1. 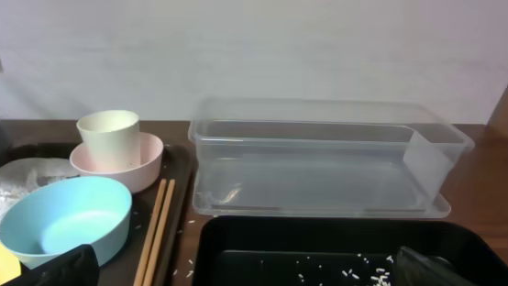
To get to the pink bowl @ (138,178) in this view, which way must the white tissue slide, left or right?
Right
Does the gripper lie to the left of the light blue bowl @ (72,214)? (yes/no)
No
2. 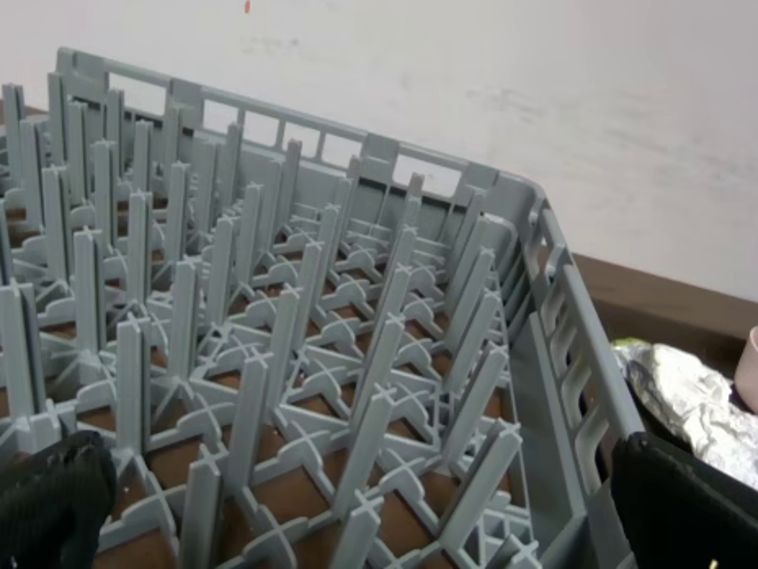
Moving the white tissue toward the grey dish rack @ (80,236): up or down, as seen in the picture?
Up
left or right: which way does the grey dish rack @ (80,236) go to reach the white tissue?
Right
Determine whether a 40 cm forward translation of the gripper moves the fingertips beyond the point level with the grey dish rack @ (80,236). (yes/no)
Yes
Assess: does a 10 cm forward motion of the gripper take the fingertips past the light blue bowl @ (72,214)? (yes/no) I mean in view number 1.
No
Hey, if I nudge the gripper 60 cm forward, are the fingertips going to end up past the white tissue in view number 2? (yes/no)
Yes
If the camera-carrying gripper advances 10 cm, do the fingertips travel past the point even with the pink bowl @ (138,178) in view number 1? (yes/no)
No
